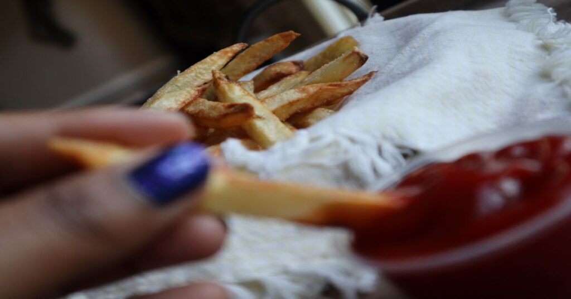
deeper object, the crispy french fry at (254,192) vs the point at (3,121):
The point at (3,121)
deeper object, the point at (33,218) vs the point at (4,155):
The point at (4,155)
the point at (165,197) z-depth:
0.165 metres
